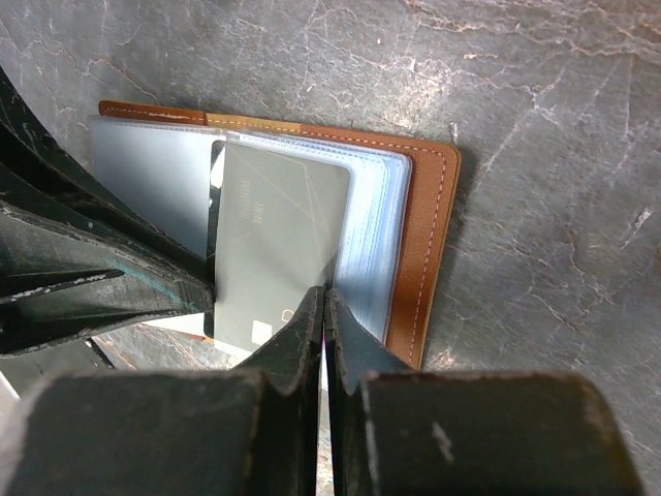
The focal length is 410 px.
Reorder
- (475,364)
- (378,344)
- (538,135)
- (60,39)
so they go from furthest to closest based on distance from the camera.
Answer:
(60,39) > (475,364) > (538,135) > (378,344)

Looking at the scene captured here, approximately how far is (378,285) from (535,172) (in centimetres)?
6.0

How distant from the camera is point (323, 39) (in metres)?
0.138

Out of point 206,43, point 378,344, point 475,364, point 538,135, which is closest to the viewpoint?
point 378,344

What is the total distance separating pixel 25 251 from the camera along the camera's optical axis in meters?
0.135

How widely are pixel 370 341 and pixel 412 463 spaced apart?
0.065m

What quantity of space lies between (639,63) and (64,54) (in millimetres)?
240

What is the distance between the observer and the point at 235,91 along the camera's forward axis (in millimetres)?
159

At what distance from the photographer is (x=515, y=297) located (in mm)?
128

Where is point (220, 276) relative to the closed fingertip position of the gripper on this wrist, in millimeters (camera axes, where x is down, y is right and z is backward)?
(-6, -43, -21)

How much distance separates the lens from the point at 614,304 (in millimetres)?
116

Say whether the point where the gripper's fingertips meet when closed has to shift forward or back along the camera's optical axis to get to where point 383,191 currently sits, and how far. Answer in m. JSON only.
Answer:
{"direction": "back", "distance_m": 0.018}

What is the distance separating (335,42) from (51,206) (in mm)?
109

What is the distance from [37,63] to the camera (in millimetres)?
214

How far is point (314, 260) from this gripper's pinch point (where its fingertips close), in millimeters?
14

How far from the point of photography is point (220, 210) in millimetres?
162

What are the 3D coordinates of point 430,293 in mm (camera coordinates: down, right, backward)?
(15, 34, -136)

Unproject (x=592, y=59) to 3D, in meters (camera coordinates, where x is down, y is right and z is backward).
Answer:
(-0.050, 0.069, -0.105)

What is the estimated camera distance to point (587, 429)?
0.031m

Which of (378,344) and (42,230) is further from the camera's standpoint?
(42,230)

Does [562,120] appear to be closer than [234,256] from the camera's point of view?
Yes

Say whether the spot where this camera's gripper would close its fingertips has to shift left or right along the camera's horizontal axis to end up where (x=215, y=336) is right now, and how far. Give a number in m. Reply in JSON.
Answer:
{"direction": "left", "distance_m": 0.049}

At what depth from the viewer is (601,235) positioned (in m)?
0.113

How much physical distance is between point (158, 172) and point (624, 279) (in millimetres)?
172

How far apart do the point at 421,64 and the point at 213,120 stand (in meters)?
0.084

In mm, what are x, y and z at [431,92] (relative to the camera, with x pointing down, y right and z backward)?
(-49, 32, -126)

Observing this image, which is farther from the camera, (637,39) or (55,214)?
(55,214)
